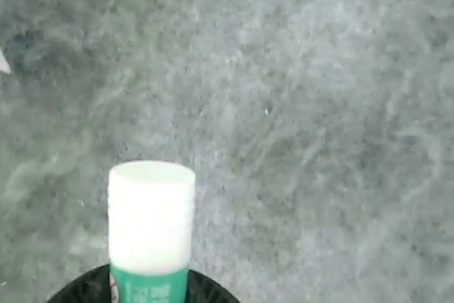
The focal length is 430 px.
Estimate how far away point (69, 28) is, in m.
0.174
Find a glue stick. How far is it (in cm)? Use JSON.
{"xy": [150, 192], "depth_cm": 11.1}
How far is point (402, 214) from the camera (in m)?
0.200
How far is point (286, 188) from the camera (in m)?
0.196
